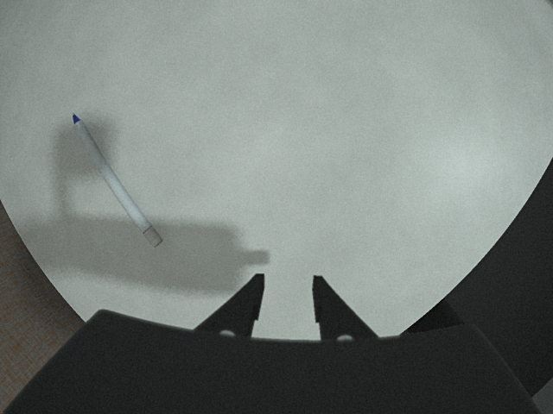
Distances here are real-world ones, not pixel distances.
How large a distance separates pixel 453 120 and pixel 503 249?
1.290 meters

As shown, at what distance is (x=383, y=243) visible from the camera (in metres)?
0.157

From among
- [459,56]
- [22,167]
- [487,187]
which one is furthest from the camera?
[22,167]

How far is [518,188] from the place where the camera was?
13.7 centimetres

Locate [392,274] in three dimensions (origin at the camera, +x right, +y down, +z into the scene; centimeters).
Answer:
(8.4, 4.9, 16.2)

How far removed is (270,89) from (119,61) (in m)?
0.123

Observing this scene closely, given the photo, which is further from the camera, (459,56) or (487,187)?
(487,187)

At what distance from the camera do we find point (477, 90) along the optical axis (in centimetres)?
12.4

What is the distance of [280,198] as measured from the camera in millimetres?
155

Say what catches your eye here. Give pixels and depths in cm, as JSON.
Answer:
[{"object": "pen", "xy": [116, 184], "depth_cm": 15.4}]

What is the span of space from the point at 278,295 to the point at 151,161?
0.132m

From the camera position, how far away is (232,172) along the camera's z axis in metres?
0.153

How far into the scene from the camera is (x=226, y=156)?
15.1 cm

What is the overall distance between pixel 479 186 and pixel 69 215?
347mm

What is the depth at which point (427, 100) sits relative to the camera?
0.132 metres

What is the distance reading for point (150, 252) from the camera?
0.566 feet

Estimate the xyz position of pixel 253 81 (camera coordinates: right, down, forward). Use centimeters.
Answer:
(-1.4, -7.8, 13.9)

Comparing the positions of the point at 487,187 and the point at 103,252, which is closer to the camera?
the point at 487,187
